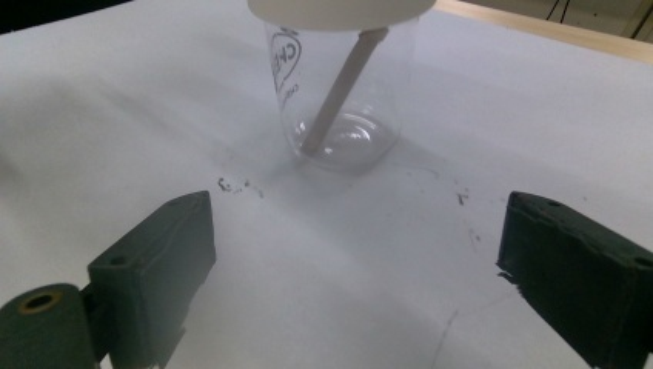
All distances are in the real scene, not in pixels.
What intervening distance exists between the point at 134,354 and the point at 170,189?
0.147 m

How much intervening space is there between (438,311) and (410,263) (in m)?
0.024

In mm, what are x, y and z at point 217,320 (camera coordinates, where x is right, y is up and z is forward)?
(-45, -57, 139)

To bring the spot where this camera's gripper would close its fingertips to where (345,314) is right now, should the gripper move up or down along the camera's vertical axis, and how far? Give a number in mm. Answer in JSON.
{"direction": "down", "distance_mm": 48}

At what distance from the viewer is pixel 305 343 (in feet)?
0.432

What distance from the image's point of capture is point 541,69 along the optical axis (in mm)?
274

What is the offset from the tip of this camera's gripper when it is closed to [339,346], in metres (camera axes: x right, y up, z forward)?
(-0.003, -0.057, 0.018)

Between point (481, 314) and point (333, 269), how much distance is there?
0.064 m

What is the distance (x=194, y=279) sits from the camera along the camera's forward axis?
0.263ft

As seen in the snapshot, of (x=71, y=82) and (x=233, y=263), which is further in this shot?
(x=71, y=82)

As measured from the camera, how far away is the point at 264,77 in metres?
0.281

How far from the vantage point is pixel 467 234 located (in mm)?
164

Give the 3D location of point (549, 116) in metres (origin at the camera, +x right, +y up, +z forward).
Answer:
(0.154, 0.047, 0.230)

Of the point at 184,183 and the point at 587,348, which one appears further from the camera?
the point at 184,183

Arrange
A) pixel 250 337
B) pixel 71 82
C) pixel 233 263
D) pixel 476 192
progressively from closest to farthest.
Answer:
pixel 250 337 → pixel 233 263 → pixel 476 192 → pixel 71 82

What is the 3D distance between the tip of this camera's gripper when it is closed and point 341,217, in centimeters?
6.3

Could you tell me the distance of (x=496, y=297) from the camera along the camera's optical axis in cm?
14.2

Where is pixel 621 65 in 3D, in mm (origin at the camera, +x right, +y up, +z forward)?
(244, 98, 275)

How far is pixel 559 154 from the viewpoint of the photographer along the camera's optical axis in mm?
202

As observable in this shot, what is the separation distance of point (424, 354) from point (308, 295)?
0.168 feet

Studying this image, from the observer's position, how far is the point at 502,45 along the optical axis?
307 millimetres

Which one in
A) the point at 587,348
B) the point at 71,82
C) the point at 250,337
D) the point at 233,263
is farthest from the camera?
the point at 71,82

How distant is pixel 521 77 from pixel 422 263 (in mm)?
200

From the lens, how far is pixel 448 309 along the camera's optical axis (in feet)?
0.456

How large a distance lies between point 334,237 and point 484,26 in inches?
11.71

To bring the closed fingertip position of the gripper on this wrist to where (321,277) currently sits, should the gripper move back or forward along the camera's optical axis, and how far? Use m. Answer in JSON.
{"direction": "forward", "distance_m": 0.039}

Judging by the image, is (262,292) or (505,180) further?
(505,180)
